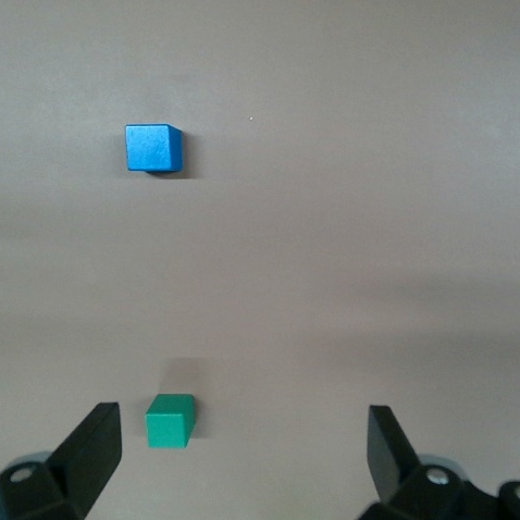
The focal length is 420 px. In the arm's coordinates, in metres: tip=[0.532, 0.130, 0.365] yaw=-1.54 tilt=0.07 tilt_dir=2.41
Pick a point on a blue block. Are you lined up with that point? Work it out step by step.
Blue block: at (152, 148)
Going straight down, the gripper lands at: (278, 262)
Error right in the picture ≈ -0.133 m
Error up in the picture ≈ 0.136 m
Picture right, in the arm's axes = (cos(yaw), sin(yaw)) = (cos(-1.54), sin(-1.54)) = (0.031, -1.000)
Picture up, in the arm's axes = (-sin(yaw), cos(yaw)) = (1.000, 0.031)
Move = error right × picture right + error up × picture up = -0.133 × (0.031, -1.000) + 0.136 × (1.000, 0.031) = (0.132, 0.137) m
Target = tip + move = (0.532, 0.130) + (0.132, 0.137) = (0.664, 0.267) m
Distance to move = √(0.132² + 0.137²) = 0.190 m
Lined up (within 0.02 m)? 0.190 ≥ 0.02, so no
